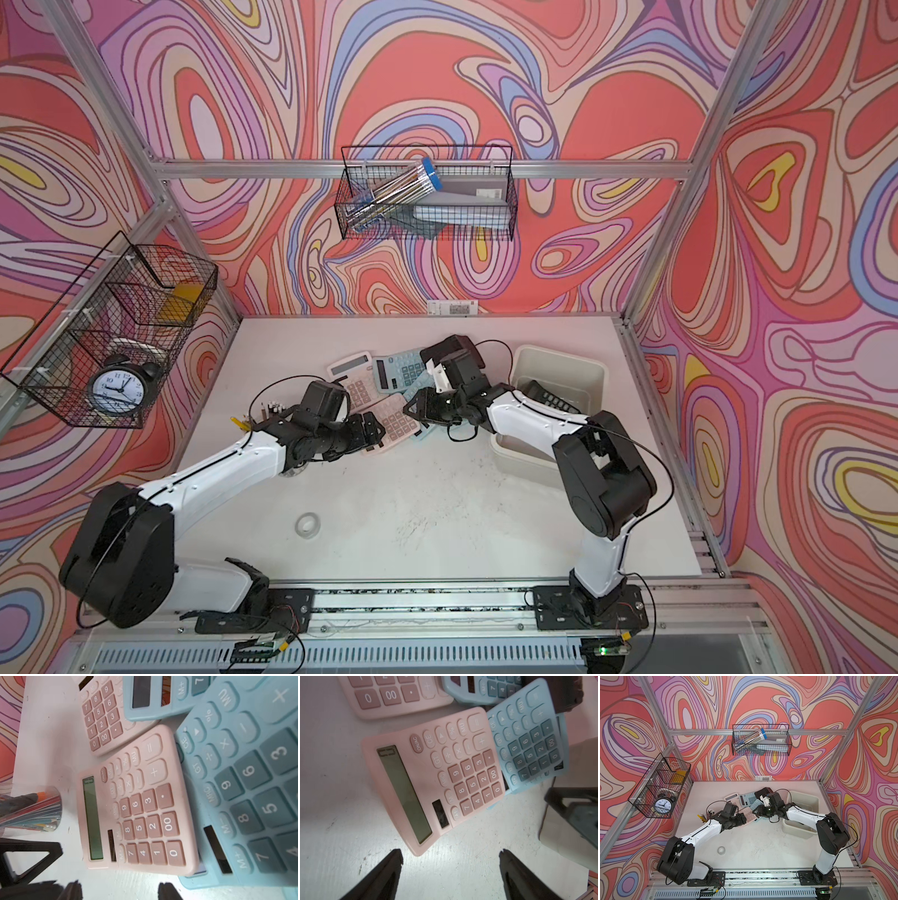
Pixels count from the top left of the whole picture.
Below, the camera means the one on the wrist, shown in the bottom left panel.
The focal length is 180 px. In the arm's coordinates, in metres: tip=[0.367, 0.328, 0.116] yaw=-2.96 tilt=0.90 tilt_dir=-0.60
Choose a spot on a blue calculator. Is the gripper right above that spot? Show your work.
Blue calculator: pixel (295, 766)
Spot straight below the gripper: (181, 866)
Error right in the image ≈ 0.070 m
Error up in the image ≈ 0.060 m
Image right, in the arm's axes = (cos(yaw), sin(yaw)) = (cos(-2.96), sin(-2.96)) = (-0.984, -0.181)
Image up, in the arm's axes = (-sin(yaw), cos(yaw)) = (0.181, -0.984)
Move = error right × image right + error up × image up = 0.070 × (-0.984, -0.181) + 0.060 × (0.181, -0.984) = (-0.058, -0.072) m
Target = tip + move = (0.367, 0.328) + (-0.058, -0.072) = (0.309, 0.256) m
Length of the move = √((-0.058)² + (-0.072)²) = 0.092 m
Lined up (within 0.02 m)? 0.092 ≥ 0.02, so no
